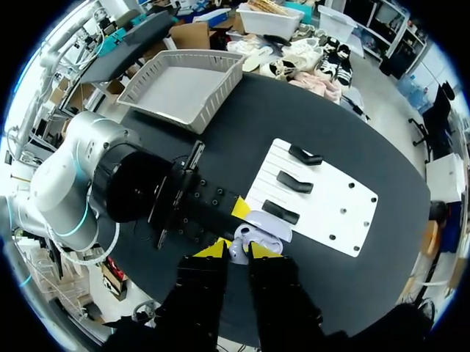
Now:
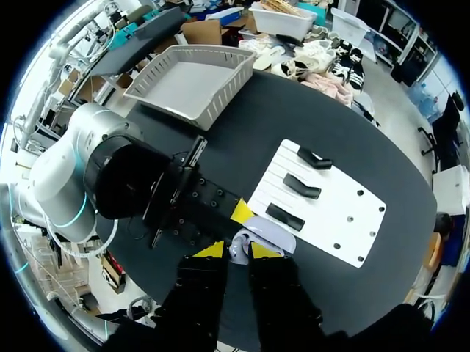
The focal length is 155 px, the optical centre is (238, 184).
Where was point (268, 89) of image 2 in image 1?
[258, 90]
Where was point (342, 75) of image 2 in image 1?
[330, 72]
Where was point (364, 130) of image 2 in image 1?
[353, 126]
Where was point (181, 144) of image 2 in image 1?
[177, 147]
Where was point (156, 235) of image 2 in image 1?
[161, 236]
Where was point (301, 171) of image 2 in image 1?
[293, 168]
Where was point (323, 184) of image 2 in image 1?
[315, 179]
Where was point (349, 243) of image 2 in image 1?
[344, 234]
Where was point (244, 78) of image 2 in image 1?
[235, 81]
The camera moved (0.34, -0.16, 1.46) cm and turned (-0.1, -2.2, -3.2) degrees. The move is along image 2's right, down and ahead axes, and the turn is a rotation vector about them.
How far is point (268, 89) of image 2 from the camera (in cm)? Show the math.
Match in image 1: (258, 90)
Lens distortion: too large to triangulate
Depth by eye ≈ 33.5 cm
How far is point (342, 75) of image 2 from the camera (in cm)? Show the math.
Match in image 1: (330, 72)
Lens distortion: too large to triangulate
Depth by eye ≈ 50.8 cm
